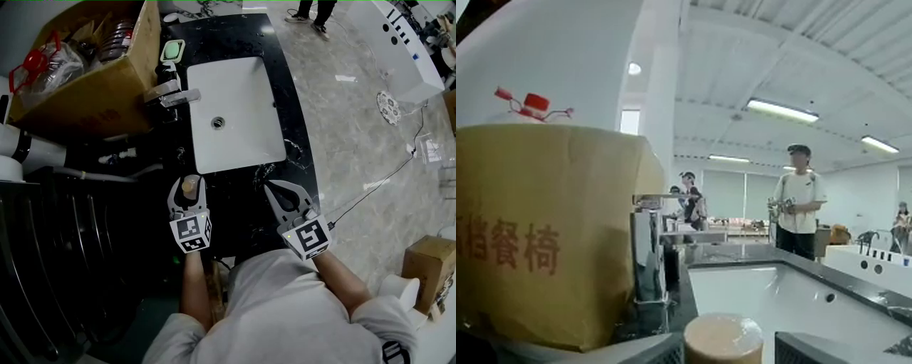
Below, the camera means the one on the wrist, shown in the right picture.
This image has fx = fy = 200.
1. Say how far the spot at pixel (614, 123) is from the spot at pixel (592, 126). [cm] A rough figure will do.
10 cm.
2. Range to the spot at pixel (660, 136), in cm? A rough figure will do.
189 cm.
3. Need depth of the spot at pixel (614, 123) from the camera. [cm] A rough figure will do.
96 cm.
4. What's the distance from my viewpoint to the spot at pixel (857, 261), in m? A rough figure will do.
1.65 m.
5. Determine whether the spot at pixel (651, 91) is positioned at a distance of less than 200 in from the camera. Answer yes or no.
Yes.
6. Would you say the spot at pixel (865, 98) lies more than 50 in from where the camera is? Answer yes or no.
Yes.
